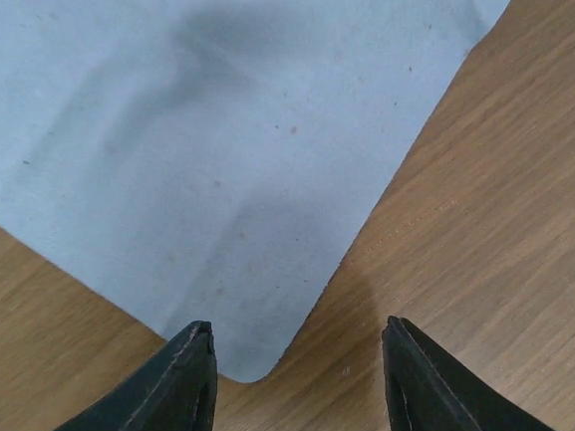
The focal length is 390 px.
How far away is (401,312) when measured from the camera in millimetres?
105

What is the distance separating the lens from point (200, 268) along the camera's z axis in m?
0.11

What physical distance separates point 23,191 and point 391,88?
10.5 cm

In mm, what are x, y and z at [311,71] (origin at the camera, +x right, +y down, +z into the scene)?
(7, -40, 107)

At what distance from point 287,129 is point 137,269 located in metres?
0.06

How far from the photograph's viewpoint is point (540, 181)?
0.347 ft

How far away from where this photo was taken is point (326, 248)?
10.5cm

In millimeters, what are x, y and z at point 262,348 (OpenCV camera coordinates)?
(-7, 36, 105)

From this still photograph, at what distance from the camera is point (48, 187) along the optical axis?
0.352ft

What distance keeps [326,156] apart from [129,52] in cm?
6.2

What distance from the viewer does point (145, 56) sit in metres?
0.11

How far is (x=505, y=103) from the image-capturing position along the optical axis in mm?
107

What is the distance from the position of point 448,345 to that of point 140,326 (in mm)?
84

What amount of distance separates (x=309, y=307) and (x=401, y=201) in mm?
38

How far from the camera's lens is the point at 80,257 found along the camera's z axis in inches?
4.19

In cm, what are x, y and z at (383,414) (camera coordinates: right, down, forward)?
(2.6, 5.3, 10.4)

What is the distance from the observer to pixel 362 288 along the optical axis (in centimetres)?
10.5

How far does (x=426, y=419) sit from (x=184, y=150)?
0.08m
